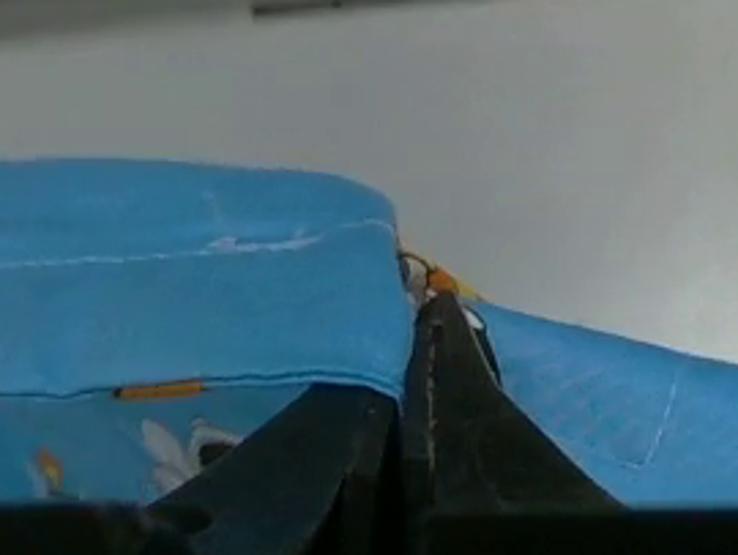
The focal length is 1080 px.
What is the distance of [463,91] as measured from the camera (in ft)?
1.539

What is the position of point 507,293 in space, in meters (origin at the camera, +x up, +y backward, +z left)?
(-0.006, -0.441, -0.057)

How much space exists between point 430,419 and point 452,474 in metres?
0.013

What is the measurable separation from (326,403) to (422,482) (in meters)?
0.021

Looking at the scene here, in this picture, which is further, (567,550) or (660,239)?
(660,239)

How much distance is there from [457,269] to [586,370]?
0.276 metres

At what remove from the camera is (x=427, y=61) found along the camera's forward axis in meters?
0.477

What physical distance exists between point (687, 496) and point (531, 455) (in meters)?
0.086

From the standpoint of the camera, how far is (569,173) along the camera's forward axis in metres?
0.448

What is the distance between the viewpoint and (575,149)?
45.0 cm

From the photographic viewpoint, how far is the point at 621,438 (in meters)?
0.170

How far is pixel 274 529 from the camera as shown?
2.97 inches

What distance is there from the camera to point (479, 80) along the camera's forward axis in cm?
46.9

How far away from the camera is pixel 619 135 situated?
448 mm

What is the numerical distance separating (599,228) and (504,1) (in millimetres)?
117

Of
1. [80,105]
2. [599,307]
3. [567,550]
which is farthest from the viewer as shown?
[80,105]

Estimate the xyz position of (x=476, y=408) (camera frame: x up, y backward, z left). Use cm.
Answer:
(-1.2, -10.2, -1.0)

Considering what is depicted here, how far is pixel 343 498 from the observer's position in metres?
0.083

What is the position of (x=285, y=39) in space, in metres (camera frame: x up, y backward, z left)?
(0.110, -0.498, 0.038)

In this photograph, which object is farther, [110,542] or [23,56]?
[23,56]

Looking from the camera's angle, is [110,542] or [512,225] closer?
[110,542]

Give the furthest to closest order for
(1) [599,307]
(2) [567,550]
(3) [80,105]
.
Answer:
(3) [80,105]
(1) [599,307]
(2) [567,550]

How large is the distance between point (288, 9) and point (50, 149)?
12.8cm
